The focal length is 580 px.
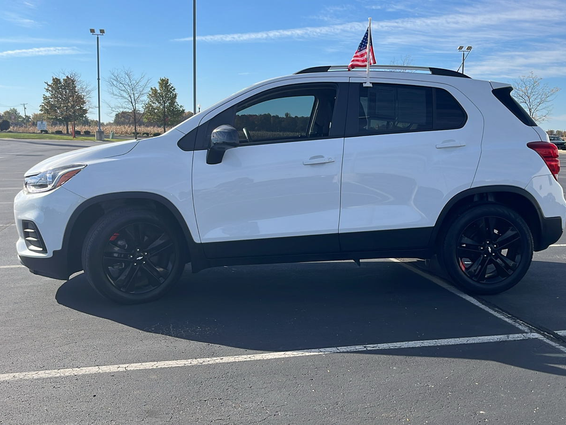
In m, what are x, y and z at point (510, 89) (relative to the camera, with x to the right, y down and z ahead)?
(2.10, -1.14, 5.28)

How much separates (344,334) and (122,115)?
258ft

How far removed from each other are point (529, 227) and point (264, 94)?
2771 mm

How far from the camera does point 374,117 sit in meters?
5.01

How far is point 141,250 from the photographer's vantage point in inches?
193

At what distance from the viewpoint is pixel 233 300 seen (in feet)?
17.0

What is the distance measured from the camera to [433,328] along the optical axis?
442 cm

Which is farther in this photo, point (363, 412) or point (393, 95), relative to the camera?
point (393, 95)

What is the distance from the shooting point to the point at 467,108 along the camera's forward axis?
5.15 meters

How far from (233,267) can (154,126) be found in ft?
229

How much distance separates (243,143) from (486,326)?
2.44 meters

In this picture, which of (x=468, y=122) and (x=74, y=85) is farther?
(x=74, y=85)

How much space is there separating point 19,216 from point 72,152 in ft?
2.34

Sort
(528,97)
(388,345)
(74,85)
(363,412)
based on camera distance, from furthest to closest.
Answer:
(74,85) > (528,97) > (388,345) > (363,412)

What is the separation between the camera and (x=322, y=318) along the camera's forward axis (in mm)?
4674

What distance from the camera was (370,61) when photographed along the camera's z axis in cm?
520

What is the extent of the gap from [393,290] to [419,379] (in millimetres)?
1982

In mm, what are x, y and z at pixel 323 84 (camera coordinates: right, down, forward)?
(358, -1122, 5083)

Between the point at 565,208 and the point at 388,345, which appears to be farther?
the point at 565,208

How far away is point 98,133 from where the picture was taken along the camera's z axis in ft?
175

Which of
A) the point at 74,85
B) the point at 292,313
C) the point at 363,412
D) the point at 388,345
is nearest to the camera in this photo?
the point at 363,412

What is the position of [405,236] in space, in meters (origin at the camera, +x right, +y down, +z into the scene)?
(1.08, 0.21, 5.06)

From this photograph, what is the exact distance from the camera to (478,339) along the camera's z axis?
4163 mm
